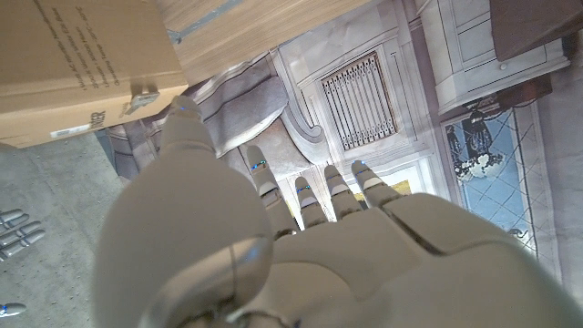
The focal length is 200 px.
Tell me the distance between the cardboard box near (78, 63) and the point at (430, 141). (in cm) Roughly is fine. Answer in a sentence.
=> Measured in 3D, the distance from the cardboard box near (78, 63) to the point at (430, 141) is 63 centimetres.
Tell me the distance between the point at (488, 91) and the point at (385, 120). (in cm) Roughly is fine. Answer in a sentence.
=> Measured in 3D, the distance from the point at (488, 91) to the point at (385, 120) is 21 centimetres.
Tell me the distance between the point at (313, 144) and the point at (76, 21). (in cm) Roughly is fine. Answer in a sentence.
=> Measured in 3D, the distance from the point at (313, 144) to the point at (76, 21) is 49 centimetres.
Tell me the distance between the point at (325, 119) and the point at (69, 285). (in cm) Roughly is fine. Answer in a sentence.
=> Measured in 3D, the distance from the point at (325, 119) to the point at (69, 285) is 103 centimetres.
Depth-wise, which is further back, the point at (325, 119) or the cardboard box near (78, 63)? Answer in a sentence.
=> Of the point at (325, 119) and the cardboard box near (78, 63), the one sitting further away is the point at (325, 119).
